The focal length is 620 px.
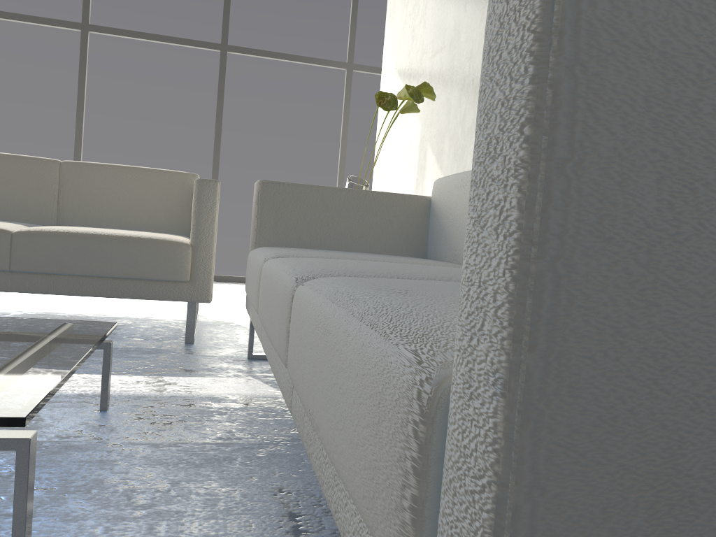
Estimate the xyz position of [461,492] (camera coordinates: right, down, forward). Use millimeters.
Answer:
(52, 112, 311)

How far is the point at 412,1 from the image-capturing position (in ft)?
10.8

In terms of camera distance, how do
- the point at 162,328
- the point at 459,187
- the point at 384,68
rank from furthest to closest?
the point at 384,68 > the point at 162,328 > the point at 459,187

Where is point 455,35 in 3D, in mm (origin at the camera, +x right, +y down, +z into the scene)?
(418, -999, 2657)

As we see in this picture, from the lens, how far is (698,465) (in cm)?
30

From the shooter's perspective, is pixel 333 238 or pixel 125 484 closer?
pixel 125 484

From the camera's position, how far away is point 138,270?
213 cm

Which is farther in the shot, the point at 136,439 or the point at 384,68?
the point at 384,68

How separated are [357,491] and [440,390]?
0.14 m

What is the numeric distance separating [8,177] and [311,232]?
4.63 ft

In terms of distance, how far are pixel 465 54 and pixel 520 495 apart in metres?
2.49

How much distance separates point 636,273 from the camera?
282 mm

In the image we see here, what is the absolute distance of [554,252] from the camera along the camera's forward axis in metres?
0.27

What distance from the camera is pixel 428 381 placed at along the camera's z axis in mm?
364

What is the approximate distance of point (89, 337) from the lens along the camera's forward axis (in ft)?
4.02

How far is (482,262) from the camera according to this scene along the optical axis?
0.31 metres

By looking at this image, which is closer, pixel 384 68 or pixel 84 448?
pixel 84 448

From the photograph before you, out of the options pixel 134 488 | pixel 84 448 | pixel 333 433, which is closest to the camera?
pixel 333 433

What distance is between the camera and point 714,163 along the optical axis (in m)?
0.29

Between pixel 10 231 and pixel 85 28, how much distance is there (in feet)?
9.52

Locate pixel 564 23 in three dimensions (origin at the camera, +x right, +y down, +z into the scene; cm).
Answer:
(9, -11, 27)

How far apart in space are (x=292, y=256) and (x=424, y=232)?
748mm

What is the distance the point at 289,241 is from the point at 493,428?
5.85 feet
